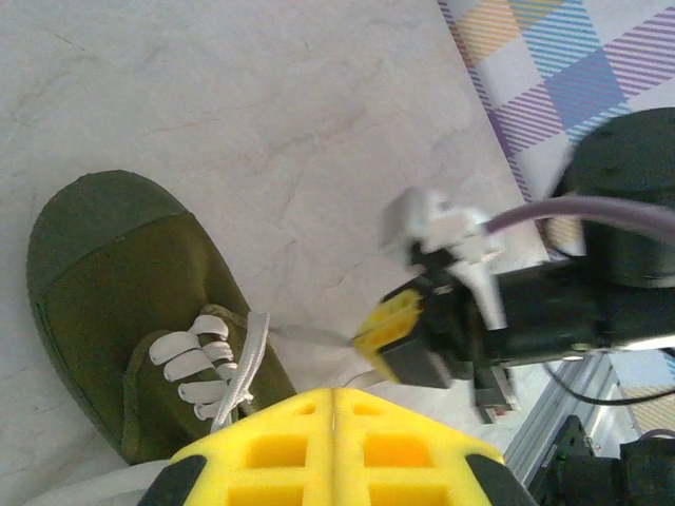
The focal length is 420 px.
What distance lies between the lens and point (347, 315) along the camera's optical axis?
0.344 meters

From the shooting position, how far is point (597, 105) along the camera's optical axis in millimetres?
625

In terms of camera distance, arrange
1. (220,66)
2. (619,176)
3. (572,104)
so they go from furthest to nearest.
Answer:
(572,104) > (220,66) > (619,176)

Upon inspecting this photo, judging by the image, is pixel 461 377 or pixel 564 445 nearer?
pixel 461 377

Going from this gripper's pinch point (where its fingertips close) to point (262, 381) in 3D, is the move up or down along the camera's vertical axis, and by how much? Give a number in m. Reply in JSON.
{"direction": "down", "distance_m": 0.033}

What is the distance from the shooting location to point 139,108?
27.9 cm

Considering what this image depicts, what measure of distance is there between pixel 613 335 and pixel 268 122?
11.37 inches

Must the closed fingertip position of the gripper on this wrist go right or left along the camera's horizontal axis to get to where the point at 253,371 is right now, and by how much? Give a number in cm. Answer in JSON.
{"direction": "left", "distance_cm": 3.7}

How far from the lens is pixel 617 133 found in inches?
7.40

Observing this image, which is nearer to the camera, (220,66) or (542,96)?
(220,66)

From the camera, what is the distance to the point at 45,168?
231 mm

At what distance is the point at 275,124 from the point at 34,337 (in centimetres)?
23.8

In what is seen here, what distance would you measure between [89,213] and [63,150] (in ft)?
0.216

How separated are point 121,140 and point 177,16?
5.08 inches

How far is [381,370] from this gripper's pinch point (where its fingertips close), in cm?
19.0

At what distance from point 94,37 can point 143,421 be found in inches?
9.72

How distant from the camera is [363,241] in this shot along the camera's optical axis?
1.261ft

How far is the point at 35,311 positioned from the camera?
0.612ft

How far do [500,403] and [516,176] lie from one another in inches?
21.86

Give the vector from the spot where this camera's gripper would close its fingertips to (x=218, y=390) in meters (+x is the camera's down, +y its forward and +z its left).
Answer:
(0.025, 0.089, 0.050)

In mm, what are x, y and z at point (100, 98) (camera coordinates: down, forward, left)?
(-100, 263, 148)

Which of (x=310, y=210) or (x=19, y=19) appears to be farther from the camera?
(x=310, y=210)

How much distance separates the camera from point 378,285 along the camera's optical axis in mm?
380

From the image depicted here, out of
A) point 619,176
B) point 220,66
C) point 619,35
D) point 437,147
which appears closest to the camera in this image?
point 619,176

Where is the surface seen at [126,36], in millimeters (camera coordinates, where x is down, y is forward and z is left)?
(-153, 288, 145)

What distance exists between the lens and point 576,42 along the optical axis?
62.6 centimetres

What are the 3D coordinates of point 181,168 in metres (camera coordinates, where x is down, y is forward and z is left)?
(-0.060, 0.286, 0.104)
